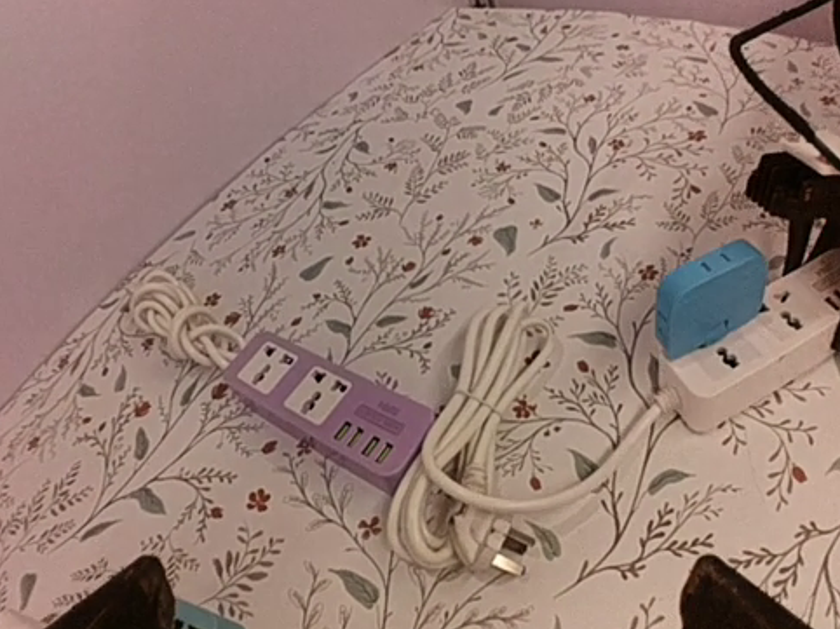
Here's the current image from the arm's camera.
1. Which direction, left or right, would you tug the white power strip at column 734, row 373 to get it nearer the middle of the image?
left
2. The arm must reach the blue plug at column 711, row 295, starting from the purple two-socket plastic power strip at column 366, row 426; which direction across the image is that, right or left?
right
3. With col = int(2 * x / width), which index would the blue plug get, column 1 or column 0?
column 1
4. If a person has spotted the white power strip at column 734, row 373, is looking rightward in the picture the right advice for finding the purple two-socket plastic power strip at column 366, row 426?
no
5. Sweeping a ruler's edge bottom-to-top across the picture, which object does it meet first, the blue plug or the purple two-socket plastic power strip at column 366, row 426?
the purple two-socket plastic power strip
